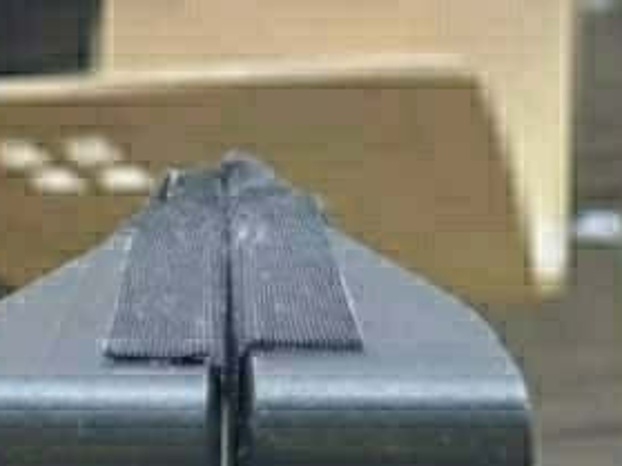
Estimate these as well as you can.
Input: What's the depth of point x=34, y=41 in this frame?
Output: 157.1 cm from the camera.
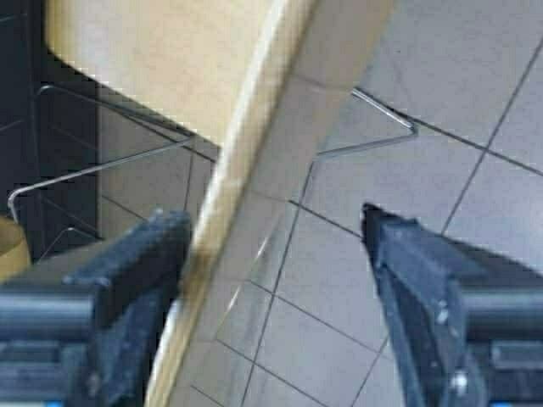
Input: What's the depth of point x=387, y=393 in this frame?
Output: 125.1 cm from the camera.
